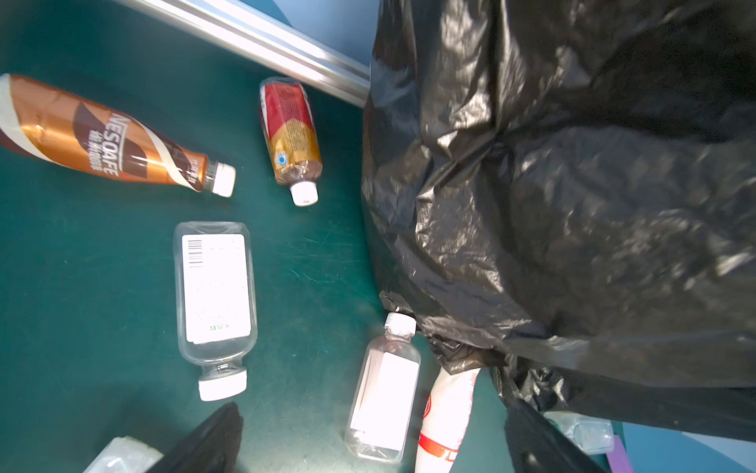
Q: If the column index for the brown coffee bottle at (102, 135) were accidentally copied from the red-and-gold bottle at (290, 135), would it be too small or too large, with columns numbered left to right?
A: too large
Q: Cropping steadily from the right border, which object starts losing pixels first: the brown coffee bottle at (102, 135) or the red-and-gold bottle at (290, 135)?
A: the red-and-gold bottle
